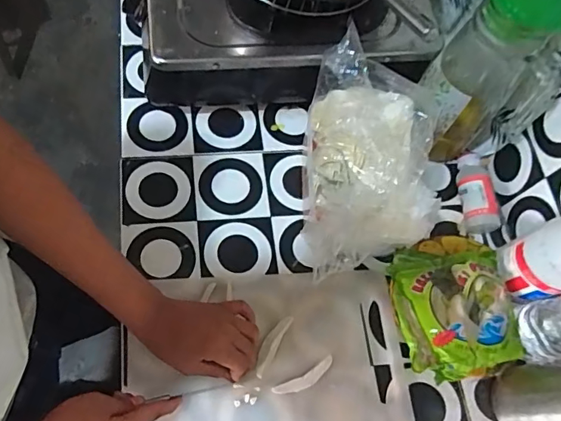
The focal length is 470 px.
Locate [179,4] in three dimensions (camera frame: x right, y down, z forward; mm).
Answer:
(-156, -316, 721)

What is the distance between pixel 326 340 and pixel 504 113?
0.398 metres

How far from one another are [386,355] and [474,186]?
25.6cm

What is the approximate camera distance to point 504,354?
54.6 cm

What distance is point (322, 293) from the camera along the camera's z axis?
0.598 metres

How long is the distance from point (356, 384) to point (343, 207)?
210mm

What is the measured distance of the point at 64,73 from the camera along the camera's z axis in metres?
1.605

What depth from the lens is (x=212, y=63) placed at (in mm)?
587

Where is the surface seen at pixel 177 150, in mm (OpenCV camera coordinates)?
(-146, -84, 654)

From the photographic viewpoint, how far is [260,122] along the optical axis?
27.61 inches

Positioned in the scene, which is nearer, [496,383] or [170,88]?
[496,383]

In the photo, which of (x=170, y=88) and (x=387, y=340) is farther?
(x=170, y=88)

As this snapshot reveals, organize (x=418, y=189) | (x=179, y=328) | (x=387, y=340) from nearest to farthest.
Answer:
1. (x=179, y=328)
2. (x=418, y=189)
3. (x=387, y=340)

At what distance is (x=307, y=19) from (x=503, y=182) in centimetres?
34.8

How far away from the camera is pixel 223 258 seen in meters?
0.605

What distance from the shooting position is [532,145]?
2.131 feet

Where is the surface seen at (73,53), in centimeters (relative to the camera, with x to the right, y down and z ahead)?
(-73.5, -55.9, 161.3)

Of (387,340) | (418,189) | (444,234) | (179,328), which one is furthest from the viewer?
(444,234)

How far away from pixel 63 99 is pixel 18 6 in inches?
21.05

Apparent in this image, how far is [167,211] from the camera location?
61.5 centimetres

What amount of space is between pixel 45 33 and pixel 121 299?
1.526m

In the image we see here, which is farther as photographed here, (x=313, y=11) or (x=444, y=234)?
(x=444, y=234)

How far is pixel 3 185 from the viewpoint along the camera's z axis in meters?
0.368
